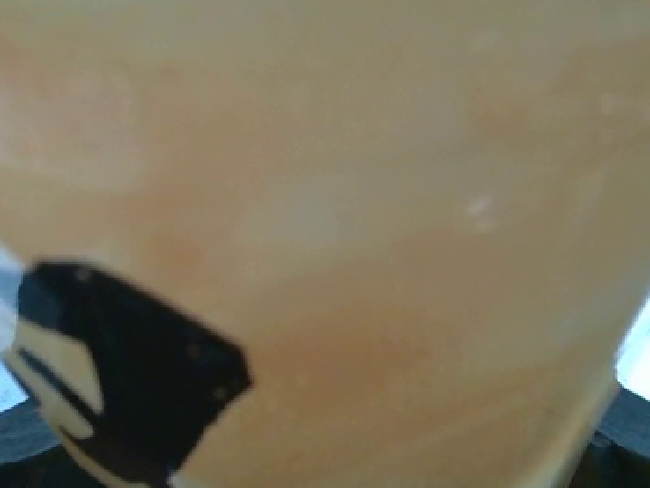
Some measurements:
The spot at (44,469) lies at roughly 66 mm from the camera.
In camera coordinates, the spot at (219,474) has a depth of 51 mm.
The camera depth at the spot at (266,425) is 51 mm.
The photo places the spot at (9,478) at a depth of 60 mm.
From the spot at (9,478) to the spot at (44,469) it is 6 mm.
